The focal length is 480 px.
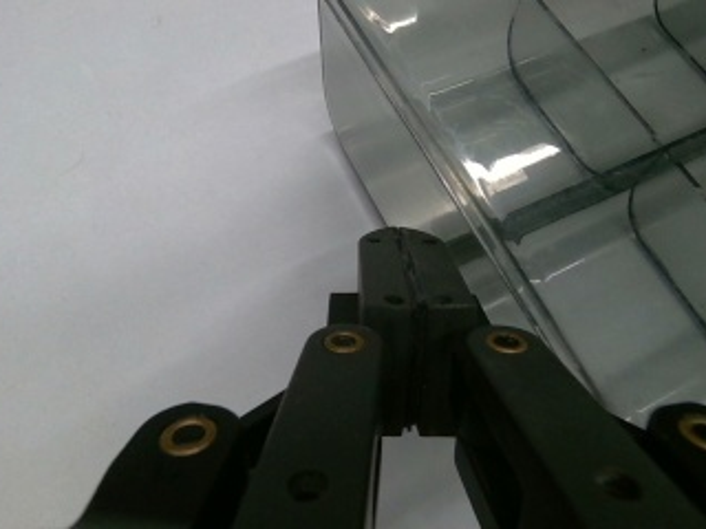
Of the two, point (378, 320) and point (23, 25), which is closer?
point (378, 320)

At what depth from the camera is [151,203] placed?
133 millimetres

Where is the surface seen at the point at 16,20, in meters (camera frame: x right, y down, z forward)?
(-0.110, -0.080, 0.158)

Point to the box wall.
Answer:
(411, 146)

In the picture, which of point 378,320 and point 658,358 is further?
point 658,358

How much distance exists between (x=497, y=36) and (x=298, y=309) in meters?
0.11

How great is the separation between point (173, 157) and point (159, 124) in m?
0.01

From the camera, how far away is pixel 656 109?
0.463ft

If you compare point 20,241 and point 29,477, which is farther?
point 20,241

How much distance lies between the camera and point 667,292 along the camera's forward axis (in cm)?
11.2

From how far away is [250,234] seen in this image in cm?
13.0

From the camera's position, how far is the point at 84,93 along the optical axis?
0.483 feet

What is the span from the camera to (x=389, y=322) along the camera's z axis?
7.8 cm

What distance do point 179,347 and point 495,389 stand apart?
0.273ft

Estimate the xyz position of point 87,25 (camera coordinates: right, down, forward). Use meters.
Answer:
(-0.087, -0.079, 0.158)

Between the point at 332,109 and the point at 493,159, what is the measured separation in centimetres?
5.0

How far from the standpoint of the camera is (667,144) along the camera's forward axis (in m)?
0.14

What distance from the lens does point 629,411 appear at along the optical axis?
0.324 ft
